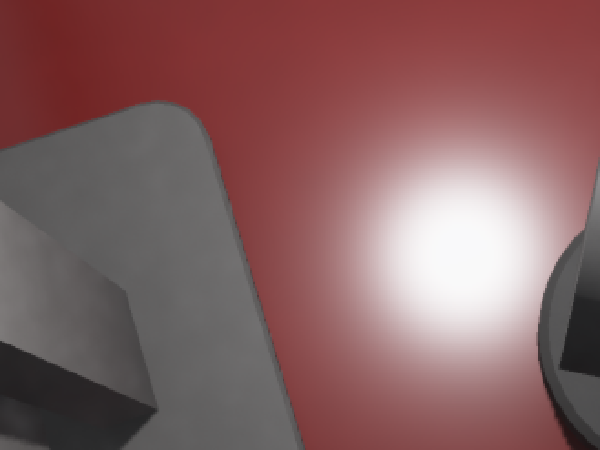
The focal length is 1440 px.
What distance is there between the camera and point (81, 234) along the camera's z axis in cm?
65.2

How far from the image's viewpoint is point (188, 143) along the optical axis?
2.151ft

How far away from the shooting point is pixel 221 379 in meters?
0.629

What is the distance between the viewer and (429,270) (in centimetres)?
63.7
